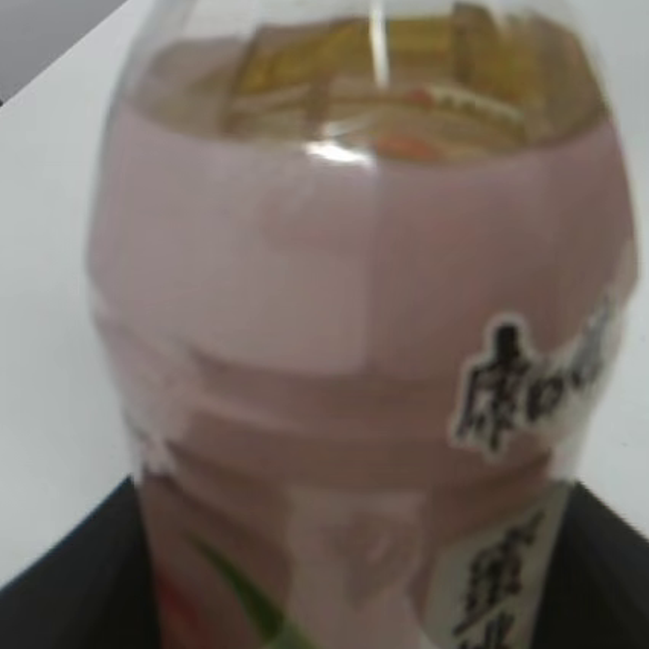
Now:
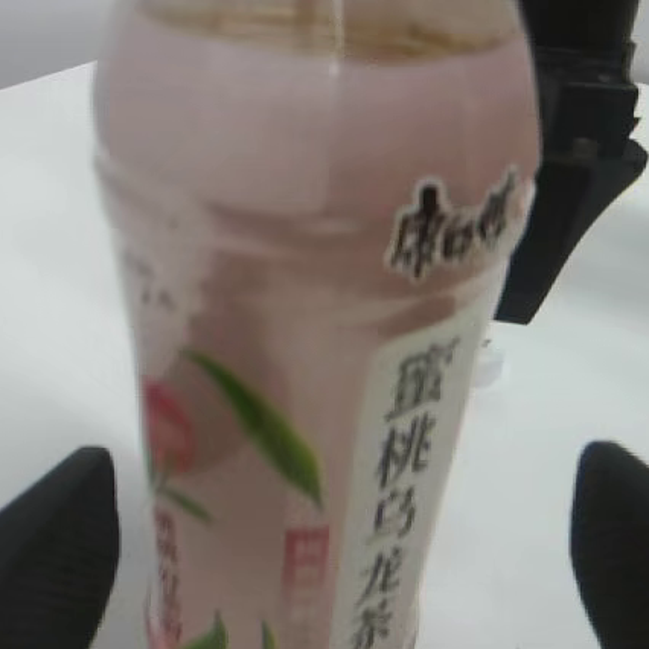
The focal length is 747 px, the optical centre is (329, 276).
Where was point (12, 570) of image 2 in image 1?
on the gripper
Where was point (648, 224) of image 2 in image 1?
out of view
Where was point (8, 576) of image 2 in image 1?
on the gripper
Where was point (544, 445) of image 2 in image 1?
out of view
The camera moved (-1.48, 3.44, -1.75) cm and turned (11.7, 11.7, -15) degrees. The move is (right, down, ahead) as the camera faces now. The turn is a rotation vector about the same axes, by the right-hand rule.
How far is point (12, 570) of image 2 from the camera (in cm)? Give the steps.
Same point in image 1: it moves with the camera, so can't triangulate
Depth by eye ≈ 8.4 cm
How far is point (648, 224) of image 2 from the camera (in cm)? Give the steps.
Same point in image 1: out of view, so can't triangulate
Depth by eye ≈ 40.4 cm
